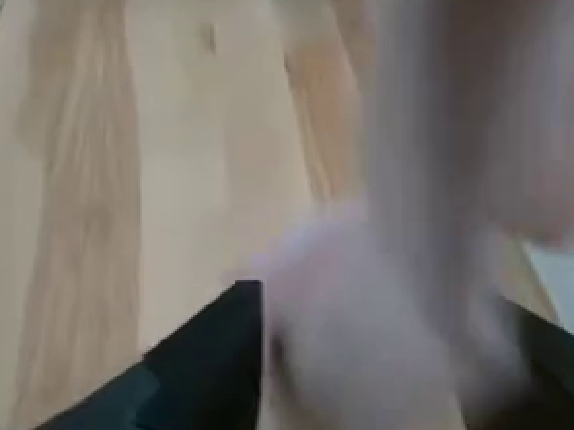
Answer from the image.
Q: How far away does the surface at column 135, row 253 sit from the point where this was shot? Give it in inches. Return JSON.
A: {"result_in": 11.5}
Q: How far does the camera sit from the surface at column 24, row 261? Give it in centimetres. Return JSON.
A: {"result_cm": 28.2}
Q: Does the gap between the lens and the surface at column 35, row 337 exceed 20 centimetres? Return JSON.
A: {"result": true}
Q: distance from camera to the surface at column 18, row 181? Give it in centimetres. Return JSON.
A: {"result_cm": 31.1}
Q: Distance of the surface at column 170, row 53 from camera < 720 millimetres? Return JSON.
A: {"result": true}
